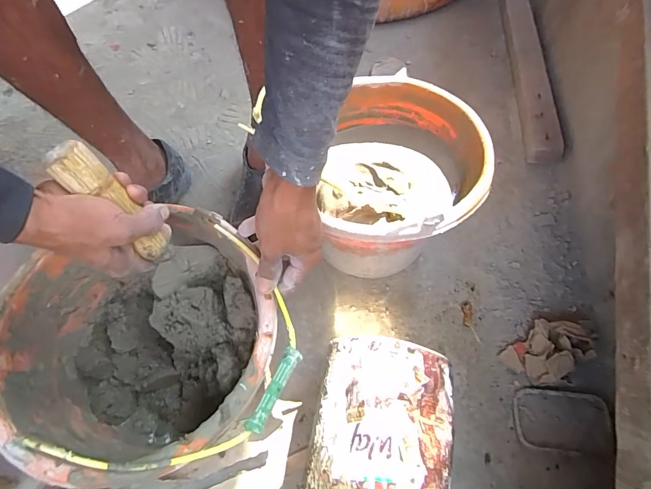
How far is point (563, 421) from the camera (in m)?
0.501
